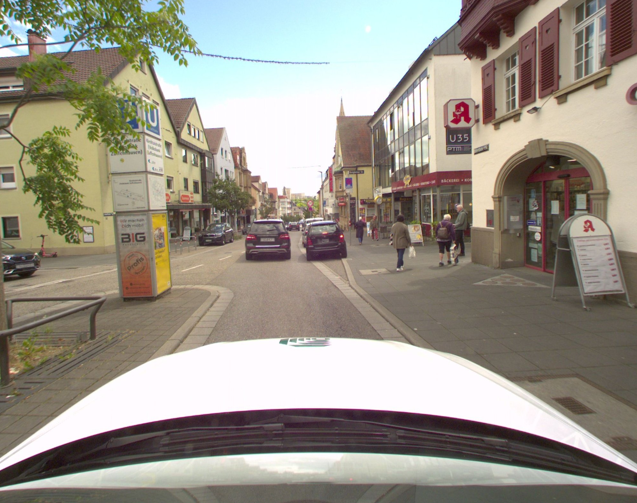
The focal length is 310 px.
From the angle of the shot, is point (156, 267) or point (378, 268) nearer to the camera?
point (156, 267)

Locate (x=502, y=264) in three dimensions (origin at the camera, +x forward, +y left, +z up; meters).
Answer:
(8.34, -4.68, -0.30)

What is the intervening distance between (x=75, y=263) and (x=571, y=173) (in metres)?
17.9

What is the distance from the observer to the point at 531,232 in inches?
321

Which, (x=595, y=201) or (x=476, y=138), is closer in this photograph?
(x=595, y=201)

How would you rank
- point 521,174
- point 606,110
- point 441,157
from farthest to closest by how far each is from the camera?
point 441,157
point 521,174
point 606,110

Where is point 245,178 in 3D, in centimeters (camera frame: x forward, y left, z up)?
(5397, 1325, 1290)

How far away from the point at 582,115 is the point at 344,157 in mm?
31129

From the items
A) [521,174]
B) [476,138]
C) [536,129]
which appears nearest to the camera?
[536,129]

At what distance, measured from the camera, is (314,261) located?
482 inches

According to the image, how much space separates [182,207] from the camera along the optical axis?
965 inches

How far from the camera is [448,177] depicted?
15.9 meters

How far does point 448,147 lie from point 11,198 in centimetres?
2491

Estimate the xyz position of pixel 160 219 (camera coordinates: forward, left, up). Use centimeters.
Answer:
(632, 335, 68)

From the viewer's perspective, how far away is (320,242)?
1243 centimetres

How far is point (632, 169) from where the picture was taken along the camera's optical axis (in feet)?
16.1

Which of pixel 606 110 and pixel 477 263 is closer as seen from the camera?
pixel 606 110

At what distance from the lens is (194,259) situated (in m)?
14.1

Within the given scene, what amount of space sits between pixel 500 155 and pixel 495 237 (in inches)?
81.9

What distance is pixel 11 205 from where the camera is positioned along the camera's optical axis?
16366 mm

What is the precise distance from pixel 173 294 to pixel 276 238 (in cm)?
603

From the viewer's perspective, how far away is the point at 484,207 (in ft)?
29.3

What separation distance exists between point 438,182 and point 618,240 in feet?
37.0
